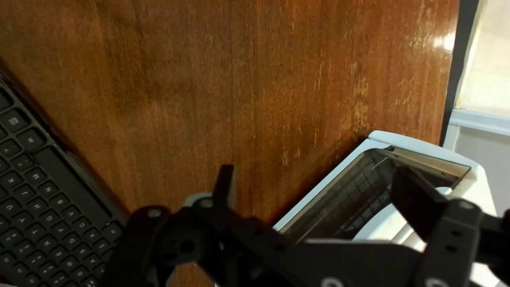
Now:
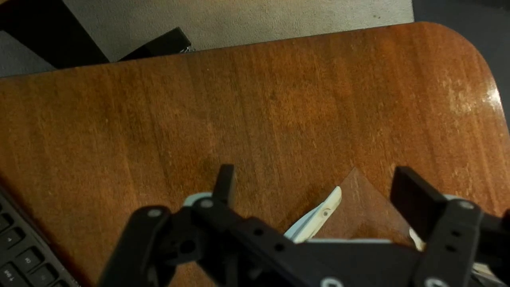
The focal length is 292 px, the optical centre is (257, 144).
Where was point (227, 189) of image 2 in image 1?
on the gripper
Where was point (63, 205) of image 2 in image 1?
[14, 27]
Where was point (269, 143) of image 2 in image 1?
[249, 13]
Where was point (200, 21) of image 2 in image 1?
out of view
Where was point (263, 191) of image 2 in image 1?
[235, 62]
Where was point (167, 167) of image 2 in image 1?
[140, 11]
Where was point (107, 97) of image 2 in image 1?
out of view
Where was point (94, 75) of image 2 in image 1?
out of view
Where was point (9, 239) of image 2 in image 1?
out of view
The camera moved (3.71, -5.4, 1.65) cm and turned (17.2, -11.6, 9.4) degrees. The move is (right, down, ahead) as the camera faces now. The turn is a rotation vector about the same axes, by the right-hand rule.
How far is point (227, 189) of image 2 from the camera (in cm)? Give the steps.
Match in image 1: it moves with the camera, so can't triangulate
Depth ≈ 13.0 cm
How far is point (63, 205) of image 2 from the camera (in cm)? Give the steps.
Match in image 1: (14, 27)
Lens distortion: small
Without the rotation = (14, 27) rotated by (-17.2, 11.6, -9.4) degrees = (103, 158)
Disparity in y = 158 - 205 = -47 px
Pixels from centre = 158 - 144 = 14 px
Depth = (focal length × move down - pixels from centre × move ahead) / disparity = (292 × (-5.4) - 14 × 1.65) / (-47) = (-1576.8 - 23.1) / (-47) = -1599.9 / (-47) = 34.0 cm
